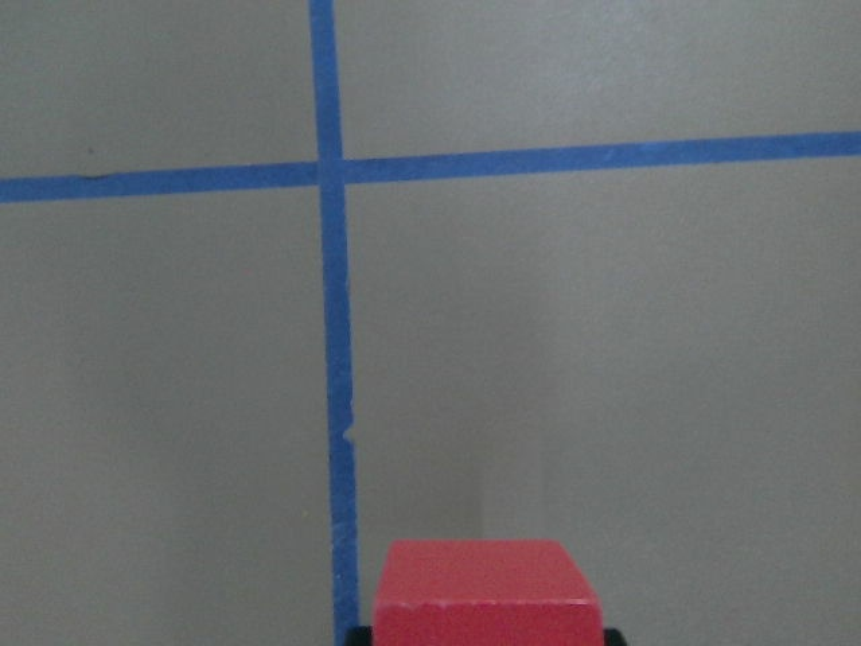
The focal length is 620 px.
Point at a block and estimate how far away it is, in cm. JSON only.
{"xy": [447, 592], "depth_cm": 14.4}
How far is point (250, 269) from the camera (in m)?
0.245
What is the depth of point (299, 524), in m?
0.235
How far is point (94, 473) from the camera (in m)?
0.239
